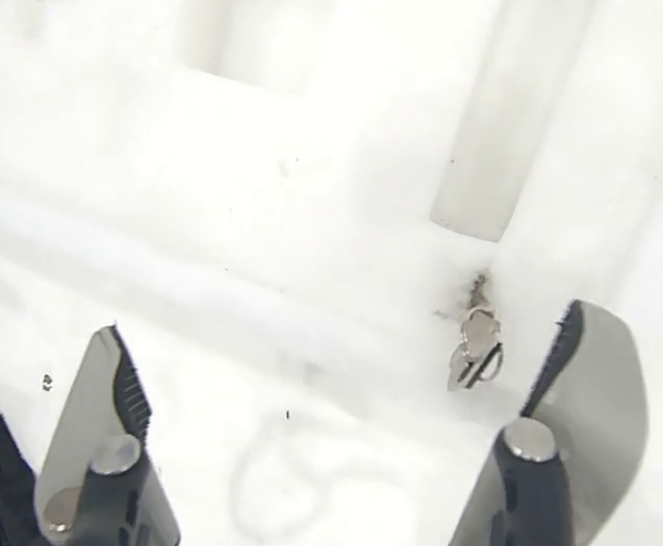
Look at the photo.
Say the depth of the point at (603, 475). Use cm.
7.6
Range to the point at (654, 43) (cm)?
12.7
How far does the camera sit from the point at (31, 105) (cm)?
18.7
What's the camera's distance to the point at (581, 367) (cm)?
8.4
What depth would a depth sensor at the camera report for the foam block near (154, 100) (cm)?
17.4
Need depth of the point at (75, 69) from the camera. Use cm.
18.2
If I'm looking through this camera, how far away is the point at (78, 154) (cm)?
18.3
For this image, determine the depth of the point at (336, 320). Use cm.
15.8
